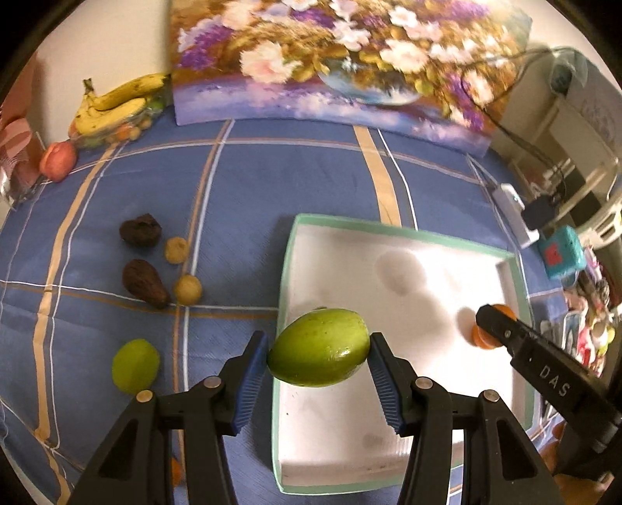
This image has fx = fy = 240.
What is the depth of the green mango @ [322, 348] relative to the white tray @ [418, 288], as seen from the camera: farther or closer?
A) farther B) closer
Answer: B
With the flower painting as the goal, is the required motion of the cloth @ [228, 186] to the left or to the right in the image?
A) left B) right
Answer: B
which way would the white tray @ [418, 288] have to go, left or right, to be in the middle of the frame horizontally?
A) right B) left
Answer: B
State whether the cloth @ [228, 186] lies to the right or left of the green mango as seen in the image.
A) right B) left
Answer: B
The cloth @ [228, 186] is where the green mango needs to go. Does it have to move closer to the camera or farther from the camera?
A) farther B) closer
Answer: A
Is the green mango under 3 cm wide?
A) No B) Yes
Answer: A
